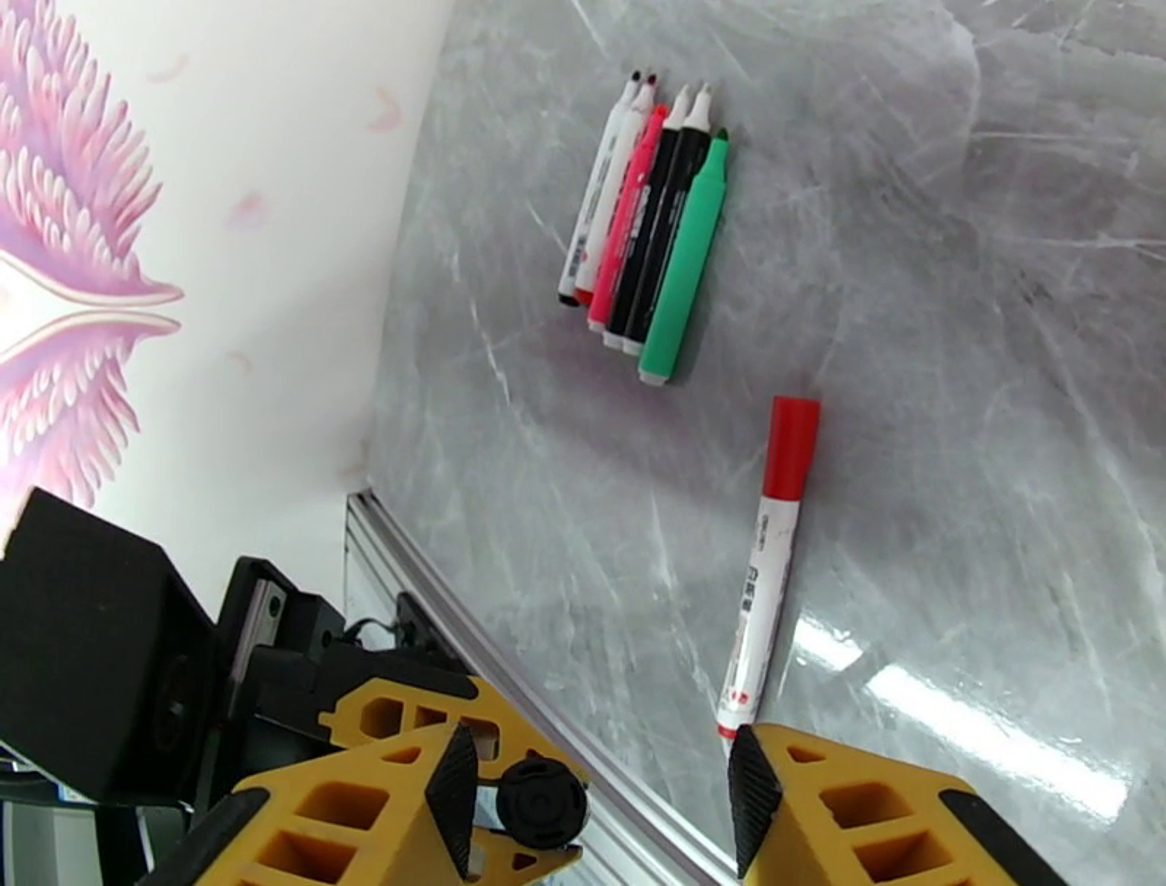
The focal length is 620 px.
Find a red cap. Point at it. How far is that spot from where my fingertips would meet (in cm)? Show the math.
Where the fingertips would meet: at (613, 752), depth ≈ 9.0 cm
Red cap: at (795, 420), depth ≈ 21.9 cm
Forward = object depth − fingertip depth = 21.9 − 9.0 = 12.9 cm
Right of the fingertips ≈ 6.9 cm
Down from the fingertips ≈ -5.8 cm
Straight-line distance = √(forward² + right² + down²) = √(12.9² + 6.9² + (-5.8)²) = 15.7 cm
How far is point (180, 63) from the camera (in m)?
0.423
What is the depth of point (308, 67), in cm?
51.3
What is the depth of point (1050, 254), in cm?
14.7
